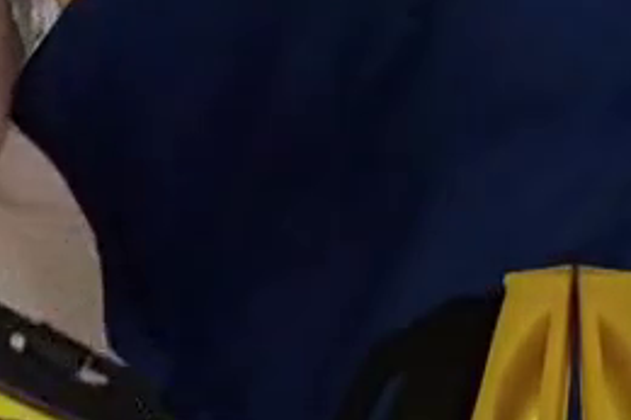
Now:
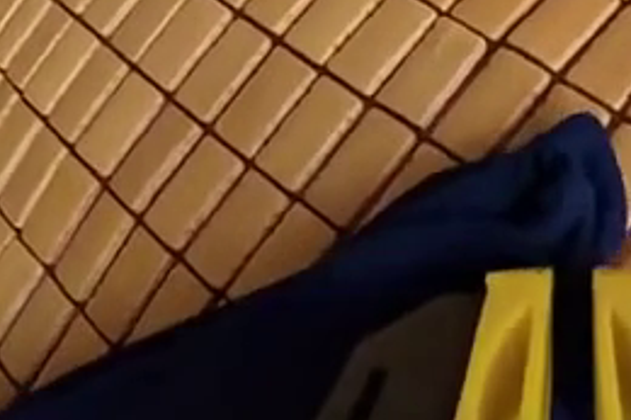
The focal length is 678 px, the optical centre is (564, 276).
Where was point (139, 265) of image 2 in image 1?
out of view
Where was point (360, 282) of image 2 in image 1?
out of view
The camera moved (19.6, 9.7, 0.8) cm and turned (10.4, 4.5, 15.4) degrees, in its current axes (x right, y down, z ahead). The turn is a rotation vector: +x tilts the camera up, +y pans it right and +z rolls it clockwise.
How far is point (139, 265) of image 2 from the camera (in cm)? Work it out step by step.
Match in image 1: out of view, so can't triangulate
Estimated depth ~ 17.5 cm
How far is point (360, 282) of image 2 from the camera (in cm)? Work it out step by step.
Match in image 1: out of view, so can't triangulate
Estimated depth ~ 15.9 cm
